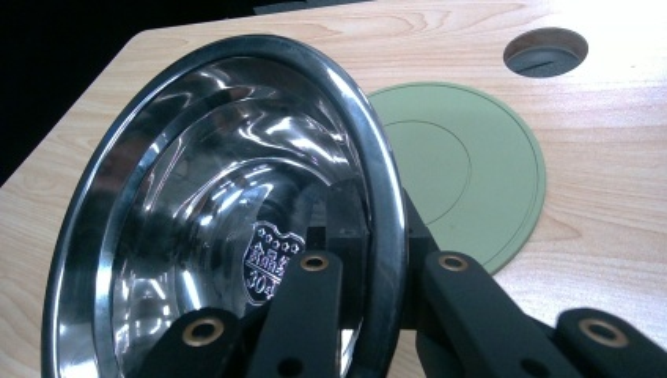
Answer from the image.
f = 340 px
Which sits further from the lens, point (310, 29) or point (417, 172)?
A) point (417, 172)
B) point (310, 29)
B
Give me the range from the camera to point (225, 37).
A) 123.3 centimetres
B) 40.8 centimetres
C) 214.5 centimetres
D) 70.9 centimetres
B
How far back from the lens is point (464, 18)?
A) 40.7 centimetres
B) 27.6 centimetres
B
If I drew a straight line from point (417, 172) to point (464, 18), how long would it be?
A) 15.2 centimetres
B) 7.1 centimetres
A
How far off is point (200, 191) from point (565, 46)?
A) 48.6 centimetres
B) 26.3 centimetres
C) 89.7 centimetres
B
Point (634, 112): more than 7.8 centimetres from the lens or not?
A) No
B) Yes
B
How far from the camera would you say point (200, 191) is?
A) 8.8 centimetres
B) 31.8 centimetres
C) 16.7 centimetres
C
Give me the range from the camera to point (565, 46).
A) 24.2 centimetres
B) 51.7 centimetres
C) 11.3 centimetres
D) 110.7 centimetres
A
